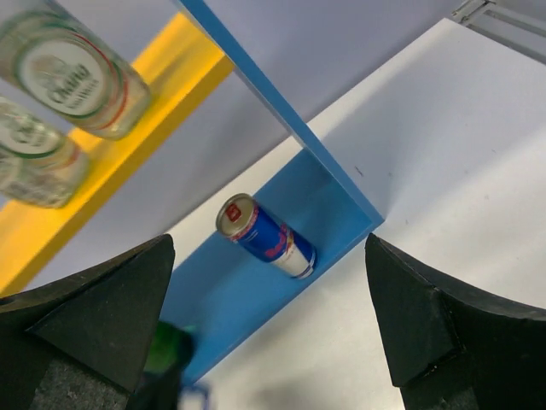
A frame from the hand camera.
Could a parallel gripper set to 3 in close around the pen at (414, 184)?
No pen visible
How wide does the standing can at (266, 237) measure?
1.8 in
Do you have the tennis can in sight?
Nope
